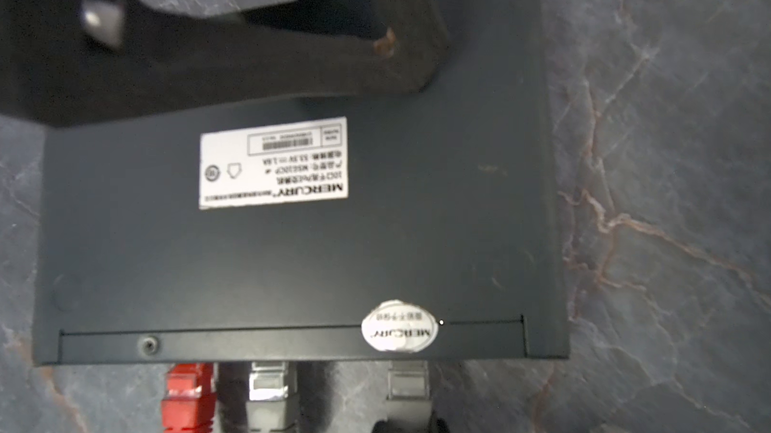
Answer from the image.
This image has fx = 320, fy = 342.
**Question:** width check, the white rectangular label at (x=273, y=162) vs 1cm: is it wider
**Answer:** yep

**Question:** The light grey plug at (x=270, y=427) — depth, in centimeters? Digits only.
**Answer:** 9.6

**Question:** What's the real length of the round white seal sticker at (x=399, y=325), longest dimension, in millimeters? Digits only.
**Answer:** 21

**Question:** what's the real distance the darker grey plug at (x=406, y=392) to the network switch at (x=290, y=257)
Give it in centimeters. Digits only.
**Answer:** 4.9

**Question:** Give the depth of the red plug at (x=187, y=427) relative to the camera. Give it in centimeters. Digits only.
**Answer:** 9.9

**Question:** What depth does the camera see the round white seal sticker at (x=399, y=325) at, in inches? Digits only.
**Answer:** 3.4

